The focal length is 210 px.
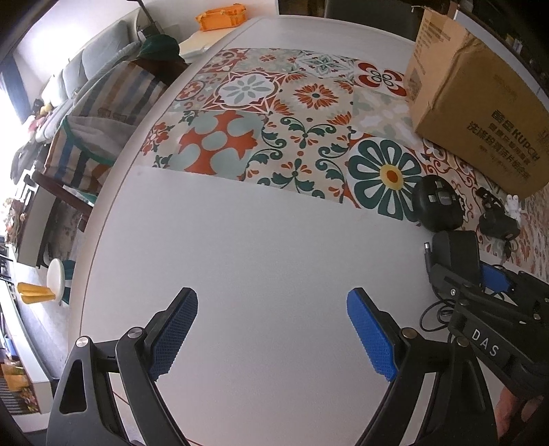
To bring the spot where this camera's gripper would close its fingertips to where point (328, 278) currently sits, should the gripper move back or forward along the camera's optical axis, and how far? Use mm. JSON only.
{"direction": "forward", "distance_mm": 24}

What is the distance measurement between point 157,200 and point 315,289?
0.17 m

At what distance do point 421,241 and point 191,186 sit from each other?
8.66 inches

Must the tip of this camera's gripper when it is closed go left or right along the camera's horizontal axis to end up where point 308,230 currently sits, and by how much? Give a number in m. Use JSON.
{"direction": "right", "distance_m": 0.029}

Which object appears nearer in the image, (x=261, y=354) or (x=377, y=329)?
(x=377, y=329)

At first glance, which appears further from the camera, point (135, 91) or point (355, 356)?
point (135, 91)

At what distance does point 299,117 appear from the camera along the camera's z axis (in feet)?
0.67

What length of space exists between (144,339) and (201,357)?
0.328 feet

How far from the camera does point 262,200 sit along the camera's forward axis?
0.18m

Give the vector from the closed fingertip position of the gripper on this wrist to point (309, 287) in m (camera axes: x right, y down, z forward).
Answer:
(0.028, 0.006, 0.024)

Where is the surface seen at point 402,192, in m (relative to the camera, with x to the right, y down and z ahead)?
(0.122, -0.039, 0.169)

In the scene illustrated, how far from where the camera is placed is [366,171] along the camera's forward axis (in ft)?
0.58

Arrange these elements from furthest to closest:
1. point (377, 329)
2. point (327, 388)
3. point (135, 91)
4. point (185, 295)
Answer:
point (135, 91), point (327, 388), point (185, 295), point (377, 329)

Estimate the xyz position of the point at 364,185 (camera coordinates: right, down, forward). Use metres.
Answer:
(0.084, -0.043, 0.174)

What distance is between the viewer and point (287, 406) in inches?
4.99

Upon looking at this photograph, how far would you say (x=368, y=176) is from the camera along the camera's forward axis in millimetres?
177

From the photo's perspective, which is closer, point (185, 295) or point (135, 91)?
point (185, 295)

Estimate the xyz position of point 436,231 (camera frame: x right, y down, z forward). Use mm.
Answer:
(141, -1, 141)

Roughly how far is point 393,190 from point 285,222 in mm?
106

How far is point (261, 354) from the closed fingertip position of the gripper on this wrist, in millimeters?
60

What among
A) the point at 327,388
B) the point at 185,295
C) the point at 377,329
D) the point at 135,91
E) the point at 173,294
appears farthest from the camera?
the point at 135,91

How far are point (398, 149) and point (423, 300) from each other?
15.3 cm

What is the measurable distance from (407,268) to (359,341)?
2.86 inches

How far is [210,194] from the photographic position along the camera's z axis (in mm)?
184

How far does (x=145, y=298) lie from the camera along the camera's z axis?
0.16 metres

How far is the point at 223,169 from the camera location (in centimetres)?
19.0

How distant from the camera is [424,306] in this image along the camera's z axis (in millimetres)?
139
